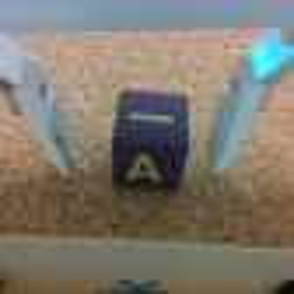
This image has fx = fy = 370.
1. Set the gripper width for the purple block at (152, 148): how wide is it in cm? Digits only.
3
2. Compute the real length of the purple block at (152, 148). (Unit: cm) Digits only.
5
3. Estimate depth: the purple block at (152, 148). (Unit: cm) Digits only.
17
